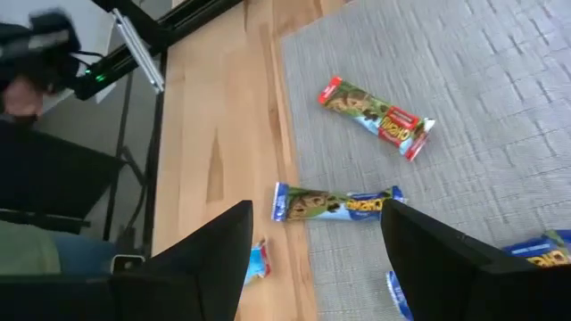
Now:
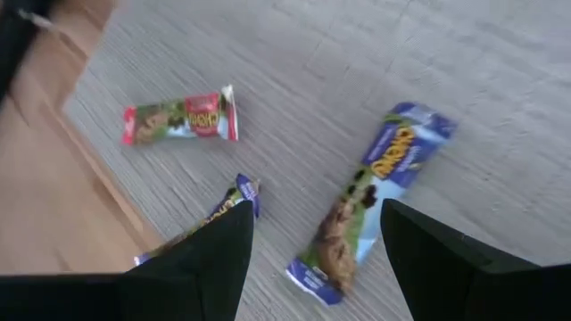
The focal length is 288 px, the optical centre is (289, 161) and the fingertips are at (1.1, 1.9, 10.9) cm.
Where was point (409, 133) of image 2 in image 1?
[561, 258]
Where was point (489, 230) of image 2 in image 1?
out of view
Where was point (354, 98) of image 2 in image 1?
[529, 198]
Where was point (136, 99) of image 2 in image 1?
[344, 72]
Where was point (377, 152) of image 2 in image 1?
[524, 252]
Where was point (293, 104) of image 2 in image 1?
[471, 166]
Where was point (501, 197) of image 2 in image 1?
out of view
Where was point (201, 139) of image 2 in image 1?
[378, 138]
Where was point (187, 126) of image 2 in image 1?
[377, 124]
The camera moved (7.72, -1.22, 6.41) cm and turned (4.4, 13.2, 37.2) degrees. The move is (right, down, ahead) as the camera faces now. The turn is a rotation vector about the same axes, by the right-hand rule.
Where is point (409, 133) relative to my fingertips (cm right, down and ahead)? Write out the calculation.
In image 1: (561, 258)
Lens distortion: small
Without the rotation = (561, 258) rotated by (-4.4, -13.2, -37.2) degrees = (469, 126)
Shift in x = 469 - 409 = 60 px
Pixels from centre = 469 - 289 = 180 px
Depth = (focal length · move right - pixels from centre · move ahead) / shift = (288 · 7.72 - 180 · 6.41) / 60 = (2223.36 - 1153.8) / 60 = 1069.56 / 60 = 17.8 cm
Right of the camera = (x - centre x) · depth / focal length = (409 - 289) · 17.8 / 288 = 7.4 cm
Down from the camera = (y - centre y) · depth / focal length = (133 - 161) · 17.8 / 288 = -1.7 cm
From the fingertips = (right, down, depth) - fingertips = (7.4, -1.7, 17.8) - (1.1, 1.9, 10.9) = (6.3, -3.6, 6.9) cm
Between the fingers? no
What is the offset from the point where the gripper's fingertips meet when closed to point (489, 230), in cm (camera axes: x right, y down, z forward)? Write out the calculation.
In image 1: out of view, so can't triangulate
Depth by eye ≈ 16.2 cm
Right of the camera ≈ 11.4 cm
Down from the camera ≈ 3.9 cm
From the fingertips = (right, down, depth) - fingertips = (11.4, 3.9, 16.2) - (1.1, 1.9, 10.9) = (10.3, 2.0, 5.3) cm
Between the fingers? no
